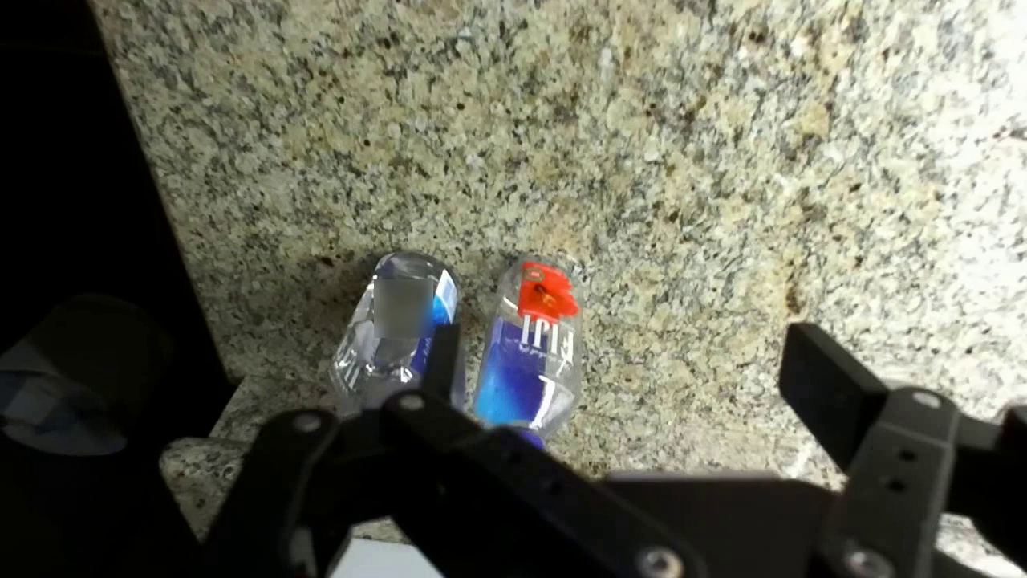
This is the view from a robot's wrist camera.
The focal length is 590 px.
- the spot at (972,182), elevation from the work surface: 0.0 inches.
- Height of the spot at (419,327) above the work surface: 3.5 inches.
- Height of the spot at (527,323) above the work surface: 3.0 inches.
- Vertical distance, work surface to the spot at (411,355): 4.5 inches.
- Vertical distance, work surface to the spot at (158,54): 0.0 inches.
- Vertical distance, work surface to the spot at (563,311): 2.2 inches.
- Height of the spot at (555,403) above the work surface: 5.0 inches.
